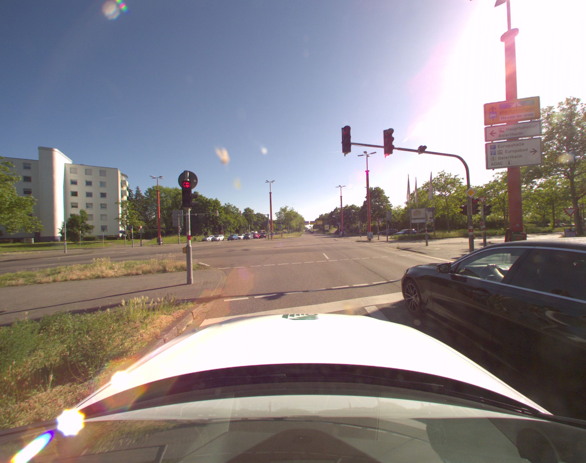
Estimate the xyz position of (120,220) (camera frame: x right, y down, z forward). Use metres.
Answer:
(-39.26, -2.22, 48.80)

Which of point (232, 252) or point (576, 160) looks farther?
point (576, 160)

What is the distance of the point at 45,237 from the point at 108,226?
10.8 meters

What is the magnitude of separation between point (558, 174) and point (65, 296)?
42.7 m

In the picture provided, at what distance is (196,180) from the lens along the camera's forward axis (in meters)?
7.06

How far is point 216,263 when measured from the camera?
11.5 meters

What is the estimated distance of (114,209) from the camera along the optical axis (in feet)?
186

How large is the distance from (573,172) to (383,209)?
39469 millimetres

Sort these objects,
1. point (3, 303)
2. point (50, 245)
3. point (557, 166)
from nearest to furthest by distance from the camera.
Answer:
point (3, 303), point (557, 166), point (50, 245)

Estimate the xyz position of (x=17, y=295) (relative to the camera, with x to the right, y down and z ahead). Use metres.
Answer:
(-7.84, 1.80, 6.15)

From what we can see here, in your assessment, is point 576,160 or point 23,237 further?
point 23,237

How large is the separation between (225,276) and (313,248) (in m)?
11.9

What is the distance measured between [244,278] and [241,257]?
21.3 ft

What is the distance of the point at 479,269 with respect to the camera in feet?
9.58

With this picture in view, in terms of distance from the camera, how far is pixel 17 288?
7.15 m

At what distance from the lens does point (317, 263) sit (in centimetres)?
1058

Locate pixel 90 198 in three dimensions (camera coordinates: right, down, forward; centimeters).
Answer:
(-5107, -786, 5433)

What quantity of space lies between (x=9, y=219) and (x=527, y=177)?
68.2 m

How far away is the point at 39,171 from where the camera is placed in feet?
155

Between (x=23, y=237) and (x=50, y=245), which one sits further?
(x=23, y=237)

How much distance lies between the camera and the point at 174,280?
24.5 ft

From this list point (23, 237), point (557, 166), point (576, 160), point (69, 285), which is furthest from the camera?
point (23, 237)

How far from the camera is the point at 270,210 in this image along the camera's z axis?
4822cm
